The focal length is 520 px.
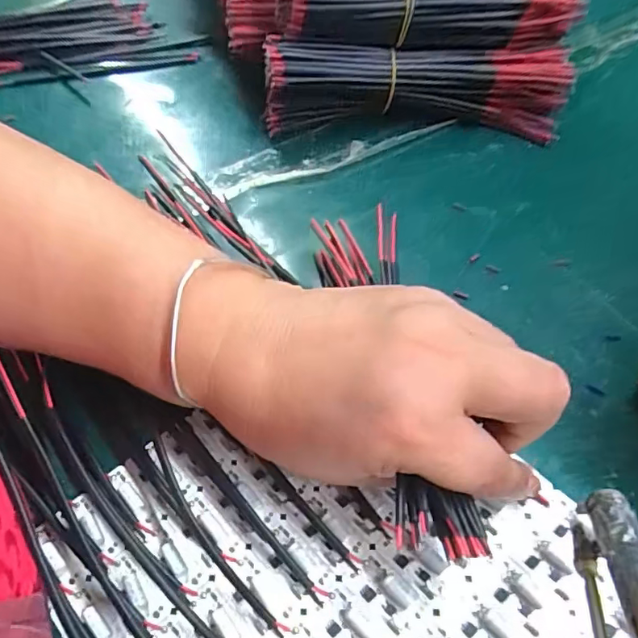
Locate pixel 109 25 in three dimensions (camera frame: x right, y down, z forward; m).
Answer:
(-0.178, -0.239, 0.474)

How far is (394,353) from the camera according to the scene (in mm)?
173

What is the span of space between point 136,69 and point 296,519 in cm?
39.2

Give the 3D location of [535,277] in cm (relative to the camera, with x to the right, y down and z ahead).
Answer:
(12.0, -1.9, 31.1)

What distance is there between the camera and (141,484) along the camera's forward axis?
0.733ft

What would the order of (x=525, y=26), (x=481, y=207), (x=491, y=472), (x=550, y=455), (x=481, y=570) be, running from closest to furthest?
(x=491, y=472) < (x=481, y=570) < (x=550, y=455) < (x=481, y=207) < (x=525, y=26)

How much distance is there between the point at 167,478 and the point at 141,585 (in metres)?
0.048

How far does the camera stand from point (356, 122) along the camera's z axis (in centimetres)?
38.9

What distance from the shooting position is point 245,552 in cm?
20.7

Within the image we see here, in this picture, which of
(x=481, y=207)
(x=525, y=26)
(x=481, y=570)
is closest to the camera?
(x=481, y=570)

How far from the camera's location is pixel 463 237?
0.327 metres

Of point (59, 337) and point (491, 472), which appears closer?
point (491, 472)

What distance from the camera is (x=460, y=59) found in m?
0.383

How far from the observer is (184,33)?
463 millimetres

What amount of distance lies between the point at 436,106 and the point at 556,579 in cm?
30.6

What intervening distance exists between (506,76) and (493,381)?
0.925 ft

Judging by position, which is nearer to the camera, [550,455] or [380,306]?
[380,306]

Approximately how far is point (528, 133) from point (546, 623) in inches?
12.13

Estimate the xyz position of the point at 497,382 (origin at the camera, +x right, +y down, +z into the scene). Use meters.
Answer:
(0.058, 0.023, 0.174)

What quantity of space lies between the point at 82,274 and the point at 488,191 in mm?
253

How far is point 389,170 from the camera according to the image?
1.214 ft

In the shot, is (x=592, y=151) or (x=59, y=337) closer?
(x=59, y=337)

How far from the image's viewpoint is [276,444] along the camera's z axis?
198 millimetres
